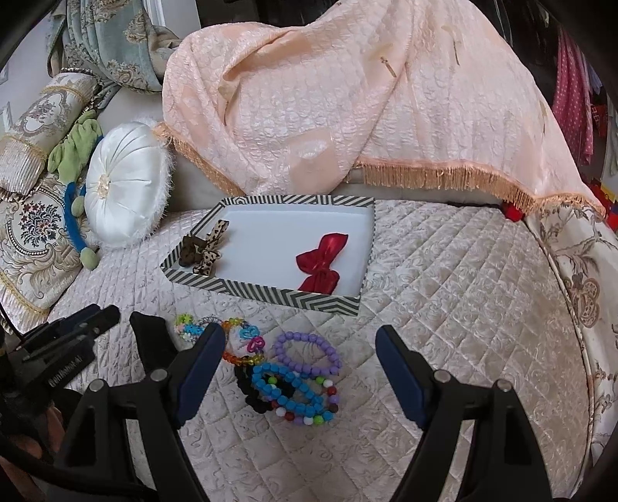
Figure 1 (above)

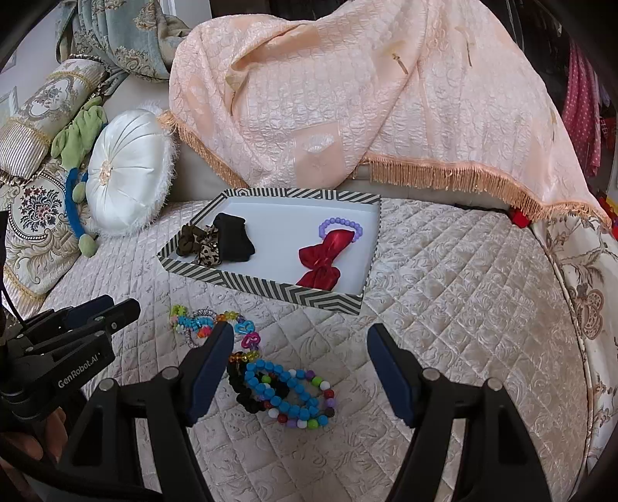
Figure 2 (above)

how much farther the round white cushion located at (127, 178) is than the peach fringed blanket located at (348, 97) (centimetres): 9
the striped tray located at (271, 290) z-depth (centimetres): 28
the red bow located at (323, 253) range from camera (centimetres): 31
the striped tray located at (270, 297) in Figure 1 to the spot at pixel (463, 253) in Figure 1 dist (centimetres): 30
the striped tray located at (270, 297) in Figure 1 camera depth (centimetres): 30
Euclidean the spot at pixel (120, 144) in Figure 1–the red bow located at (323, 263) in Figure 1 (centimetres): 60
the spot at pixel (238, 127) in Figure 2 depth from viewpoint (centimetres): 45
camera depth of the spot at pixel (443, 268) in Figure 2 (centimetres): 29
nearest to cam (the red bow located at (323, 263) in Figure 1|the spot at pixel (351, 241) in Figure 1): red bow located at (323, 263) in Figure 1
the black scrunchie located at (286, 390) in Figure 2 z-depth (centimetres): 20
